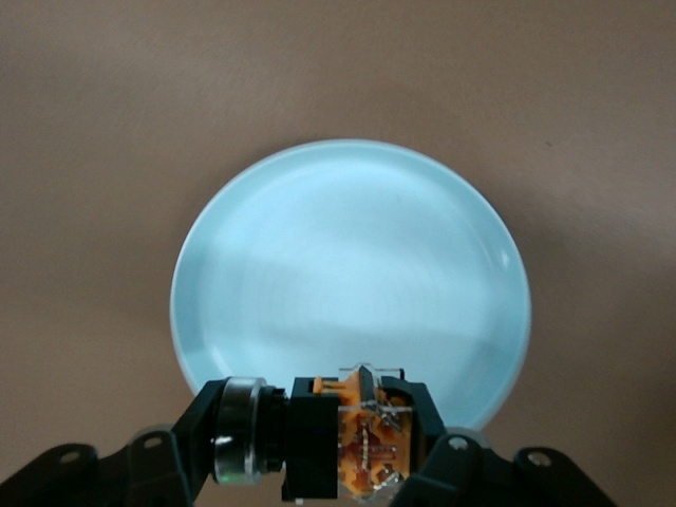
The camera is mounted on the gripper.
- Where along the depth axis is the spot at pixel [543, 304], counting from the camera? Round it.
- 23 cm
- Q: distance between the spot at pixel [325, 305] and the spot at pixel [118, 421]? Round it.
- 16 cm
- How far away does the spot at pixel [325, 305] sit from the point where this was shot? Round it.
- 23 cm
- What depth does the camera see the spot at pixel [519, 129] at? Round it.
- 21 cm
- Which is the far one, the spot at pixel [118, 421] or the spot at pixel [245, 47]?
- the spot at pixel [118, 421]
